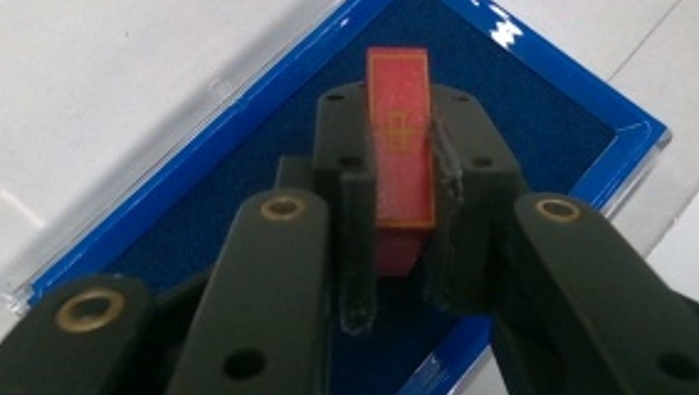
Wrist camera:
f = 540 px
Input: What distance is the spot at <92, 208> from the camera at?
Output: Approximately 143 mm.
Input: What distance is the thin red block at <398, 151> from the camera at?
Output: Approximately 102 mm.
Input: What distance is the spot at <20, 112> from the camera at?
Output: Approximately 152 mm.
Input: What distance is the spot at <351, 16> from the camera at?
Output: Approximately 138 mm.
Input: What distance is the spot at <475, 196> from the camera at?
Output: Approximately 83 mm.
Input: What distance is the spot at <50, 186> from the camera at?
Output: Approximately 146 mm.
